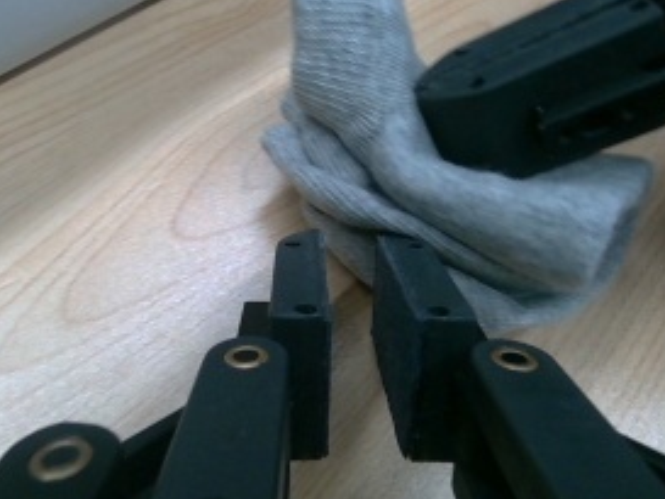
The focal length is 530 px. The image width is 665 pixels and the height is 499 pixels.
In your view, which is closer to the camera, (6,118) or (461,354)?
(461,354)

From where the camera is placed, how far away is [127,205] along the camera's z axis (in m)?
0.12

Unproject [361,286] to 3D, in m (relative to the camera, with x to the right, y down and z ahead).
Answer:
(0.006, 0.007, 0.108)

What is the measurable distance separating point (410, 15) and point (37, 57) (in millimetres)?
115

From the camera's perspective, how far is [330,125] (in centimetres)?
9.5

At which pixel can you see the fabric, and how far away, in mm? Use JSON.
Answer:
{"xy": [464, 215], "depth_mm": 92}

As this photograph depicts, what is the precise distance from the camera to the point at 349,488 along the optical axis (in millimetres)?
97

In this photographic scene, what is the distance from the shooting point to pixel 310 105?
0.10 metres

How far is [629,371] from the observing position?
11.8 centimetres

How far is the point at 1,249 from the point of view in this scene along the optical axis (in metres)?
0.11

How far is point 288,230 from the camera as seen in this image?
4.88 inches

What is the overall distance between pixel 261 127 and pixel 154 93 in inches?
1.23

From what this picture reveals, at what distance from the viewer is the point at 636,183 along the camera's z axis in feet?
0.32

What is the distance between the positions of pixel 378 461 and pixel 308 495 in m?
0.01

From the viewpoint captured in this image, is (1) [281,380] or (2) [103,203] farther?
(2) [103,203]

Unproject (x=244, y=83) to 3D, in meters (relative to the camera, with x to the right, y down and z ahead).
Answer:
(-0.025, -0.047, 0.147)

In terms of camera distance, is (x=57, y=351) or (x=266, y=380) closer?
(x=266, y=380)

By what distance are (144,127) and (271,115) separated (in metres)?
0.03
